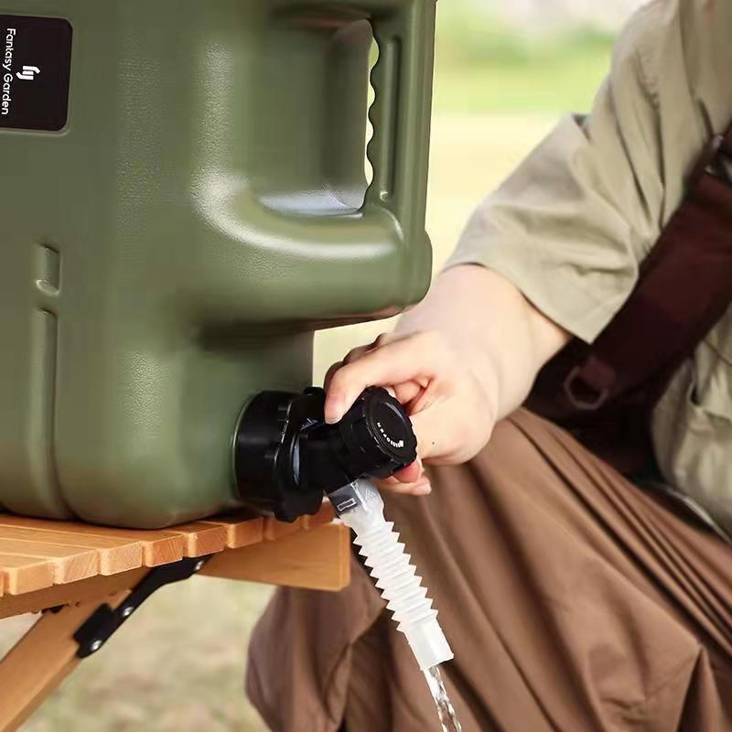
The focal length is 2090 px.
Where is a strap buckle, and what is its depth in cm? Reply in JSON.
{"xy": [584, 392], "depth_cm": 151.5}
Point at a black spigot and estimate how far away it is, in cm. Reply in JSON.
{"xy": [315, 447], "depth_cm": 116.1}
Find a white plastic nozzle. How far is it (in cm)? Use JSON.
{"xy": [392, 571], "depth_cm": 118.8}
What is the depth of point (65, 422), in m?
1.143
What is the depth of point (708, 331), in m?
1.470
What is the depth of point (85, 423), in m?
1.138
